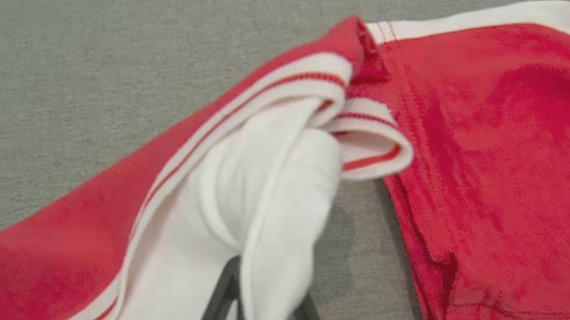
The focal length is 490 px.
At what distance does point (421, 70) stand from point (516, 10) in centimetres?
5.6

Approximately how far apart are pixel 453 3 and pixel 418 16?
0.90 inches

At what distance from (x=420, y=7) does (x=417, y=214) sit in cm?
14.8

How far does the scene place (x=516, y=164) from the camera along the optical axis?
21.4 cm

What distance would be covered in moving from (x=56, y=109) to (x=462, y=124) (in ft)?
0.700

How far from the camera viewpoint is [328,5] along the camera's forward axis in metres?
0.307

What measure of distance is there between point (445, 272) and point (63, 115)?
21.5 centimetres

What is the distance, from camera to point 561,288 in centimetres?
18.5

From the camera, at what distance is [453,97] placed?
8.93 inches

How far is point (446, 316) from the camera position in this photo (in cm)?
18.8

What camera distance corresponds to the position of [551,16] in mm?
247

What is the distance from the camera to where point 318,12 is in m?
0.304

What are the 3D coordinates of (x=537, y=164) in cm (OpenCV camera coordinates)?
(10.5, 0.3, 21.3)

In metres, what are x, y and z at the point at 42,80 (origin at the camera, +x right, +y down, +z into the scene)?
(-0.143, -0.047, 0.287)

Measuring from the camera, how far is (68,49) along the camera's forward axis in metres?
0.300

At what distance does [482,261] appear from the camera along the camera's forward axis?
187 millimetres

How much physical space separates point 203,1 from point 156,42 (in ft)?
0.136

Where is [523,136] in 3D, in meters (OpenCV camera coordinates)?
(0.101, -0.010, 0.220)
